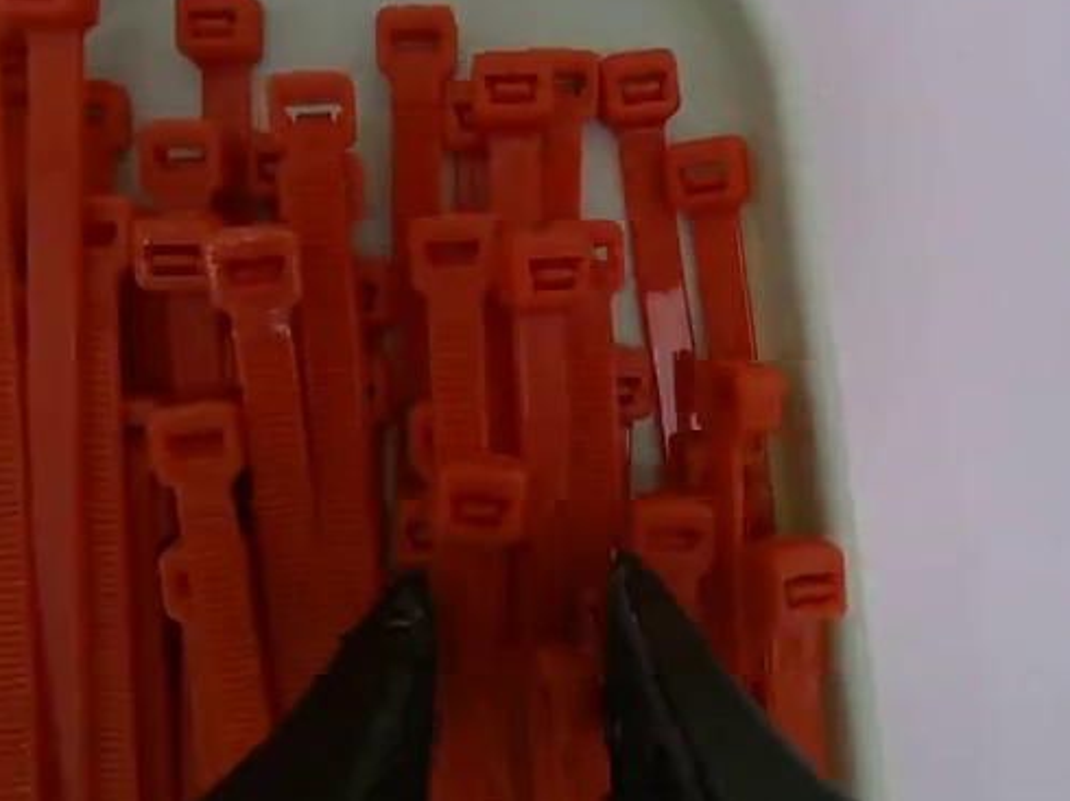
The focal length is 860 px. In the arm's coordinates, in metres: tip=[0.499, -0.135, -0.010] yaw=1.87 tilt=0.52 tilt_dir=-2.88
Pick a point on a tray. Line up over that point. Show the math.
Tray: pixel (767, 94)
Where the gripper would land: (525, 607)
Offset right in the image ≈ 0.029 m
Offset up in the image ≈ 0.060 m
Image right, in the arm's axes = (cos(yaw), sin(yaw)) = (cos(1.87), sin(1.87)) = (-0.295, 0.956)
Image up, in the arm's axes = (-sin(yaw), cos(yaw)) = (-0.956, -0.295)
Move = offset right * image right + offset up * image up = 0.029 * (-0.295, 0.956) + 0.060 * (-0.956, -0.295) = (-0.066, 0.010) m
New position = tip + move = (0.499, -0.135) + (-0.066, 0.010) = (0.433, -0.125) m
Distance to move = sqrt((-0.066)^2 + 0.010^2) = 0.067 m
Lined up already (within 0.02 m)? 0.067 >= 0.02, so no
